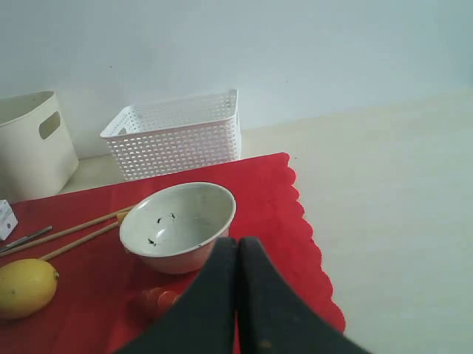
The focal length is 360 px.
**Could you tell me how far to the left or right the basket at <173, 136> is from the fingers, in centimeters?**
Should be 8.9 cm to the left.

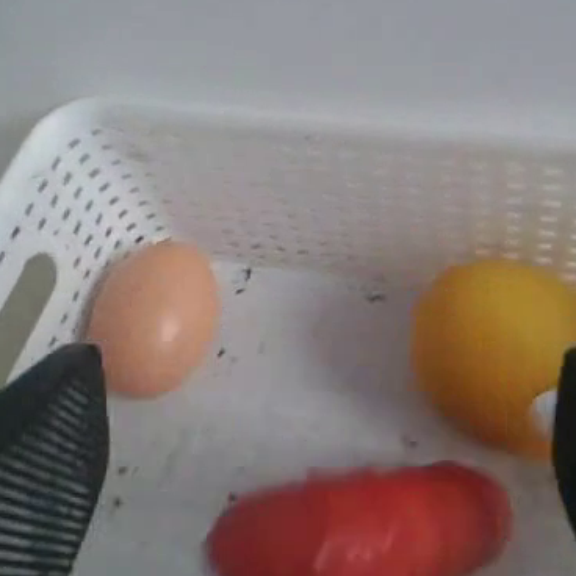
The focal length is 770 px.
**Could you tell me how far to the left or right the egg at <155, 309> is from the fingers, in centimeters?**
Should be 5.8 cm to the left.

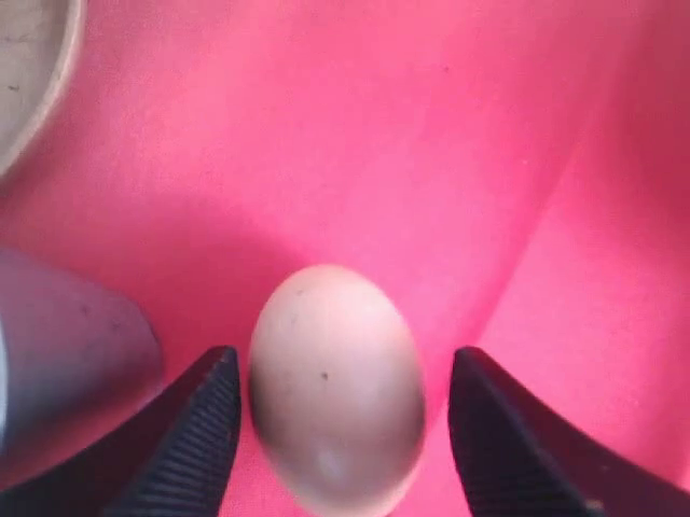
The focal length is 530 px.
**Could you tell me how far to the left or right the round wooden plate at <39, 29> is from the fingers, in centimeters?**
Should be 9.7 cm to the left.

